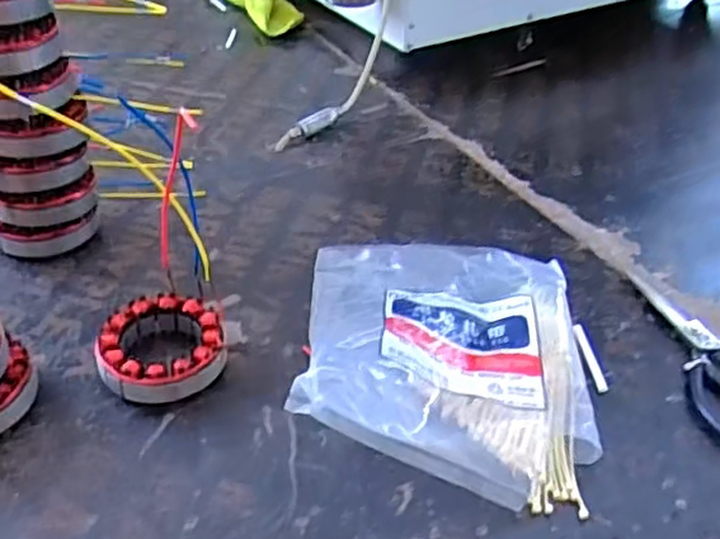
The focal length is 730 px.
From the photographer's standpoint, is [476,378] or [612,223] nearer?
[476,378]

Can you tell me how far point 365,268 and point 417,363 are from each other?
5.76 inches

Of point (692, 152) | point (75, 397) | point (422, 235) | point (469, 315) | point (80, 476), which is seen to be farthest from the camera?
point (692, 152)

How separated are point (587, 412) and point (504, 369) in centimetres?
6.1

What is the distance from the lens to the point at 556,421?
48.7 cm

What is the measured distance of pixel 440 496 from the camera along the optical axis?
44.6 cm

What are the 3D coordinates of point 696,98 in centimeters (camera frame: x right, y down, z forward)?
(46.1, -23.5, 99.6)

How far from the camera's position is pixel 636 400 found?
52.1 cm

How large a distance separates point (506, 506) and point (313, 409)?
0.13 meters

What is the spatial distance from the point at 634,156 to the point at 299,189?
38.6 centimetres

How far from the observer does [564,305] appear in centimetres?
58.2

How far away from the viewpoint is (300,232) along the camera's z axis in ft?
2.16

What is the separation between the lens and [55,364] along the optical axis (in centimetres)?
51.7

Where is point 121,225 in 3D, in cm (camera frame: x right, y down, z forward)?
(-21.6, -4.0, 65.5)

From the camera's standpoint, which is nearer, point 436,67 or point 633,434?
point 633,434

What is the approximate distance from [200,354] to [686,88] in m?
0.82

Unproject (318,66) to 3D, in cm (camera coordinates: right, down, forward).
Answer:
(-5.4, -26.4, 94.1)

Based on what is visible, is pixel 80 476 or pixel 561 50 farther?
pixel 561 50

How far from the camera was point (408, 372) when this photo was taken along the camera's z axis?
1.557ft

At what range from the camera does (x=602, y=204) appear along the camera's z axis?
0.72 m

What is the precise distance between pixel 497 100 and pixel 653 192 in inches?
9.39

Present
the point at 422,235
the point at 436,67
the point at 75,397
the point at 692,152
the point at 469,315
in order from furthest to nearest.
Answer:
the point at 436,67 > the point at 692,152 > the point at 422,235 > the point at 469,315 > the point at 75,397

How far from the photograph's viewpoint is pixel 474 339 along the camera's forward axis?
535 mm
